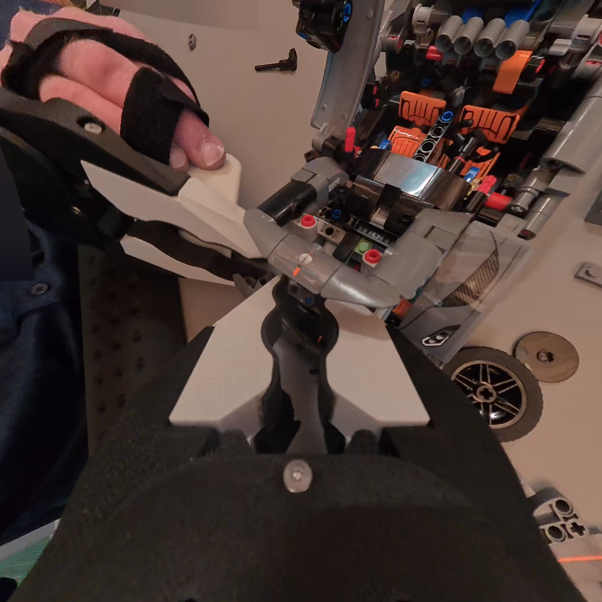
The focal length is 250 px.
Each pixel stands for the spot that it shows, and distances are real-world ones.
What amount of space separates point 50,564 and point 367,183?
0.149m

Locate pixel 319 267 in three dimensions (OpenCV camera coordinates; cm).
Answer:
(0.7, -1.2, 8.9)

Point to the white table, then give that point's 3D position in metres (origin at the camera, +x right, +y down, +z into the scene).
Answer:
(260, 114), at (-0.034, -0.159, 0.215)

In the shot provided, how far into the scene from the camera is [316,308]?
132mm

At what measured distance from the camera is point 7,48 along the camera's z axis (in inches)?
4.59

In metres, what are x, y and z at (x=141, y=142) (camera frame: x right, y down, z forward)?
(-0.072, -0.072, 0.114)

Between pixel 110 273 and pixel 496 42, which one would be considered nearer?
pixel 496 42

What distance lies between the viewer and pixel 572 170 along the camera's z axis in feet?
0.328

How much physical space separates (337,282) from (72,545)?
3.27 inches

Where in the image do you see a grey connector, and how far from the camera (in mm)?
[560, 518], 109 mm

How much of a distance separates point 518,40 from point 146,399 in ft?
0.586

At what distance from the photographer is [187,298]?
0.212 metres

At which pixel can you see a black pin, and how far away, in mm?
(277, 65), 211 mm

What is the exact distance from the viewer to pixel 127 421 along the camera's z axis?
62 mm

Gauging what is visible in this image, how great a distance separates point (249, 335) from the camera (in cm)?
8.9

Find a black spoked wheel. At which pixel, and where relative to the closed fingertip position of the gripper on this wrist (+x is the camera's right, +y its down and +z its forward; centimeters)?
(492, 395), offset (9.1, 6.0, -3.2)

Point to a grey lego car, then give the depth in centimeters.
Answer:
[456,260], 10.4 centimeters

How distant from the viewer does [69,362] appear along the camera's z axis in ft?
0.702

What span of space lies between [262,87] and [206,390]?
0.843 feet

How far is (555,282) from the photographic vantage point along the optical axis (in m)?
0.127

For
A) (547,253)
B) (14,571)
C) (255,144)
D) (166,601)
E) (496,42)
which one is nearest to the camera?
(166,601)

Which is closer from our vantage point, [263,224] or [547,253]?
[263,224]

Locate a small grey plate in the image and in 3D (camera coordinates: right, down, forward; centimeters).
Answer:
[591,272], at (13.7, -1.4, 11.9)
